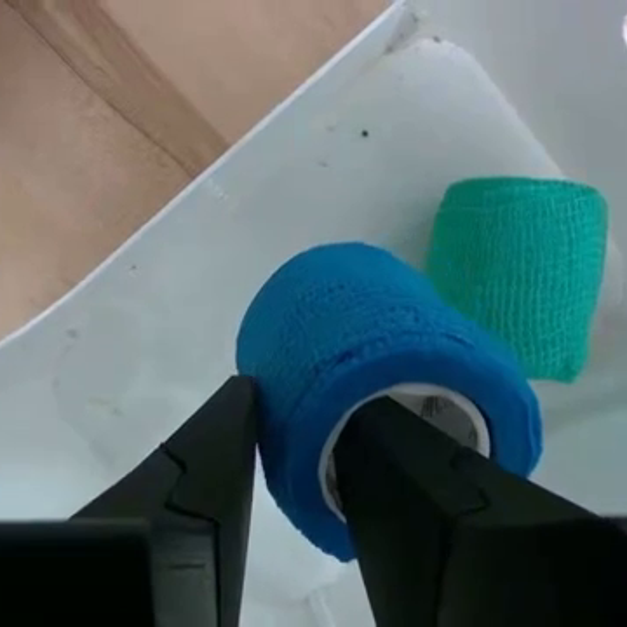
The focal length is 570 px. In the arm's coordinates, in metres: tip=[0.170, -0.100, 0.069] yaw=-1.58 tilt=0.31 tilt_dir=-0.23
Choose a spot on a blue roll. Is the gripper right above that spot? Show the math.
Blue roll: pixel (349, 331)
Where the gripper would land: (304, 407)
Offset right in the image ≈ 0.003 m
Offset up in the image ≈ 0.017 m
Image right, in the arm's axes = (cos(yaw), sin(yaw)) = (cos(-1.58), sin(-1.58)) = (-0.009, -1.000)
Image up, in the arm's axes = (-sin(yaw), cos(yaw)) = (1.000, -0.009)
Move = offset right × image right + offset up × image up = 0.003 × (-0.009, -1.000) + 0.017 × (1.000, -0.009) = (0.017, -0.003) m
New position = tip + move = (0.170, -0.100) + (0.017, -0.003) = (0.187, -0.103) m
Length of the move = √(0.017² + (-0.003)²) = 0.017 m
Lined up (within 0.02 m)? 0.017 < 0.02, so yes
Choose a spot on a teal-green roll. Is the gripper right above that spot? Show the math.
Teal-green roll: pixel (519, 270)
Where the gripper would land: (304, 407)
Offset right in the image ≈ 0.062 m
Offset up in the image ≈ 0.027 m
Image right, in the arm's axes = (cos(yaw), sin(yaw)) = (cos(-1.58), sin(-1.58)) = (-0.009, -1.000)
Image up, in the arm's axes = (-sin(yaw), cos(yaw)) = (1.000, -0.009)
Move = offset right × image right + offset up × image up = 0.062 × (-0.009, -1.000) + 0.027 × (1.000, -0.009) = (0.026, -0.062) m
New position = tip + move = (0.170, -0.100) + (0.026, -0.062) = (0.196, -0.162) m
Length of the move = √(0.026² + (-0.062)²) = 0.067 m
Lined up (within 0.02 m)? 0.067 ≥ 0.02, so no
